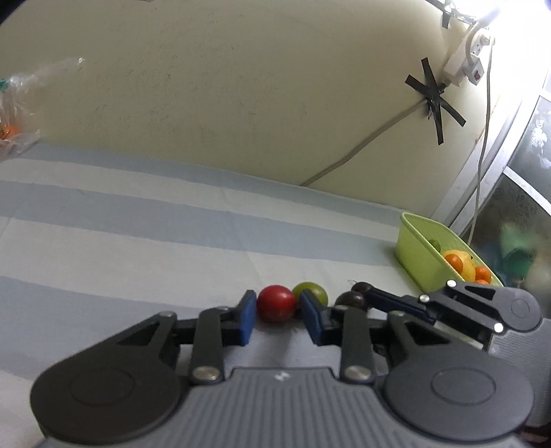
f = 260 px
1. From the camera's point of view, is the spot at (460, 87) more than 90 centimeters away?
1: Yes
2: No
2
2. Where along the depth axis is the lime green basket at (418, 253), counting from the camera?
1: 7.9 centimeters
2: 15.0 centimeters
3: 28.5 centimeters
3
3. closest to cam between the spot at (134, 279) and the spot at (409, 264)?
1: the spot at (409, 264)
2: the spot at (134, 279)
2
4. how far is it the lime green basket at (418, 253) to the spot at (281, 358)
1: 47.9 centimeters
2: 10.5 centimeters
3: 22.5 centimeters
3
5. Under 50 centimeters from the camera, the spot at (258, 288)?
1: No
2: Yes
2
6. Calculate the distance from the spot at (258, 288) to the spot at (460, 87).
1: 214.0 centimeters
2: 88.5 centimeters
3: 137.6 centimeters
4: 56.9 centimeters
4
